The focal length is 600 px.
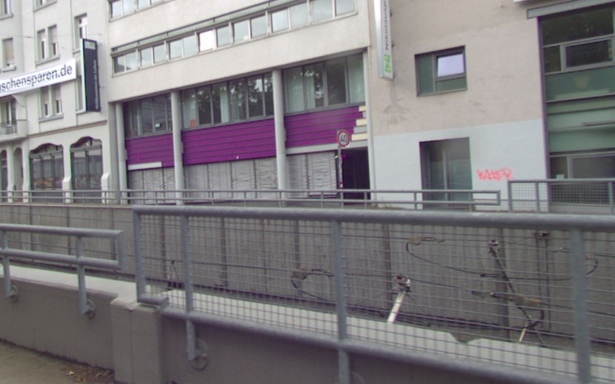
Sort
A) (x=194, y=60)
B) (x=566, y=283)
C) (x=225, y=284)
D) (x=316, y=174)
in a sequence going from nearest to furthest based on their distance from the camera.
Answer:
(x=566, y=283) → (x=225, y=284) → (x=316, y=174) → (x=194, y=60)

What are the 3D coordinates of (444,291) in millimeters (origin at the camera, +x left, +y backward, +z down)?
(-2328, -11093, 1679)

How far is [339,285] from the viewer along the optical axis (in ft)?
39.9

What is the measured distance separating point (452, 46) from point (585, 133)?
5.16 metres

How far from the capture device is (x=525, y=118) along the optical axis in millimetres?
21799

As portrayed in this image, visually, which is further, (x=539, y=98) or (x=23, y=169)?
(x=23, y=169)

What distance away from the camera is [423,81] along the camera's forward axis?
77.1 ft

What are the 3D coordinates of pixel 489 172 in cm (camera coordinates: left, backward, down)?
(-622, -2242, -68)

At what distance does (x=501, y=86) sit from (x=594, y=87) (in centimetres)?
272

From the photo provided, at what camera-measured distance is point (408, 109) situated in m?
23.7

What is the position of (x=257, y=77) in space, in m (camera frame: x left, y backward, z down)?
(2.39, -28.35, -5.24)

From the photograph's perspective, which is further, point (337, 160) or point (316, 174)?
point (316, 174)

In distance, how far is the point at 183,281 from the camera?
568 inches

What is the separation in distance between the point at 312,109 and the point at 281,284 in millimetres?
15225

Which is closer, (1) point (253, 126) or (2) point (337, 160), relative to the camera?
(2) point (337, 160)

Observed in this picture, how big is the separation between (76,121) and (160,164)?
6812mm

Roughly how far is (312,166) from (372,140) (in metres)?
3.29

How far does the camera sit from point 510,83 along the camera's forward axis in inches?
865

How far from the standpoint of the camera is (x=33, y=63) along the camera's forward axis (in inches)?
1421

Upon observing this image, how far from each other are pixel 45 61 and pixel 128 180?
1005cm

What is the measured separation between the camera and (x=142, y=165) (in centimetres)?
3239

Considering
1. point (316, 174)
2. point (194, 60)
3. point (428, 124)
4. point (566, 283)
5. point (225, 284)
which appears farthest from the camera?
point (194, 60)

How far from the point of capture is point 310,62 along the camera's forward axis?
2612 cm
